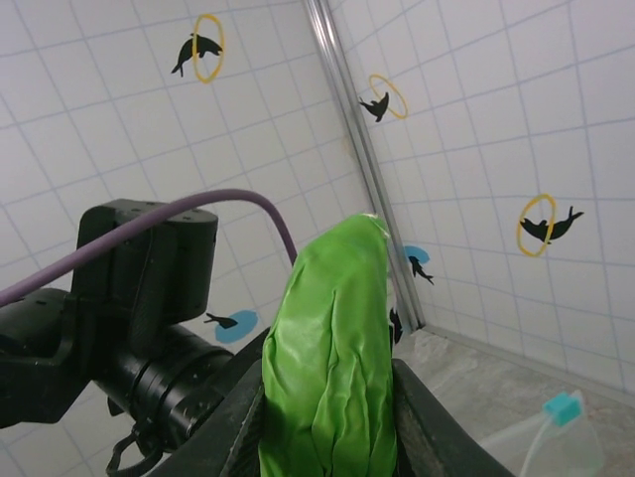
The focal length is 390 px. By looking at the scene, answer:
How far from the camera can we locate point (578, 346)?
59.1 centimetres

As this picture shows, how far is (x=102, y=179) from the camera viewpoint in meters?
0.59

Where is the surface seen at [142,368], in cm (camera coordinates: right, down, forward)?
(-9.6, 6.9, 20.8)

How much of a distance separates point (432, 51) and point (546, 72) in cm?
18.0

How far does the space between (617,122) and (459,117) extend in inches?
8.38

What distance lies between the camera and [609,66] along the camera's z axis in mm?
418

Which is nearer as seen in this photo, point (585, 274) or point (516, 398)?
point (585, 274)

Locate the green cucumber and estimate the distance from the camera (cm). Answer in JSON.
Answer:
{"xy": [327, 298], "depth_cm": 8.4}

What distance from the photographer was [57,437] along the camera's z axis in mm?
585

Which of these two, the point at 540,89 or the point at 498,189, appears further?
the point at 498,189

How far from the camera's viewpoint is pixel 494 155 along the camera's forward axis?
0.58 metres

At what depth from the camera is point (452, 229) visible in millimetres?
711

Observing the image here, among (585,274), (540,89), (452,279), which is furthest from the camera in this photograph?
(452,279)

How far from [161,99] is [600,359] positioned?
0.79 metres

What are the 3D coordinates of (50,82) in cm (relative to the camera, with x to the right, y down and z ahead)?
(-39.1, -22.5, 55.3)

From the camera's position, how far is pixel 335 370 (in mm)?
77

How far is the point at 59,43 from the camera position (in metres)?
0.56

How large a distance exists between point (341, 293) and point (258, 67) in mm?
706
